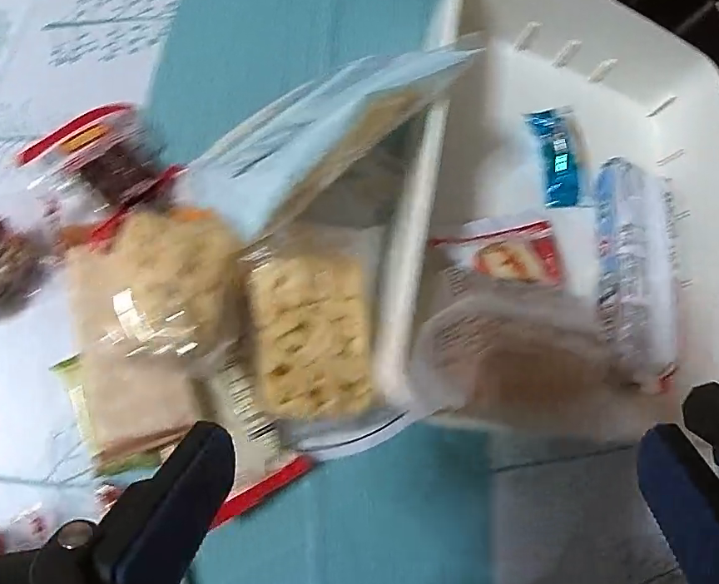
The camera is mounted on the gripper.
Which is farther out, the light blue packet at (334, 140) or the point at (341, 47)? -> point at (341, 47)
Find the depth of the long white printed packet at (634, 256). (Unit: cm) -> 31.5
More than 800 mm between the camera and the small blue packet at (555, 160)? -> No
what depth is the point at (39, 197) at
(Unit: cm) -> 28.0
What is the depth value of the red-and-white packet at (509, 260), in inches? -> 11.2
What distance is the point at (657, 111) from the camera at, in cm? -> 39.7
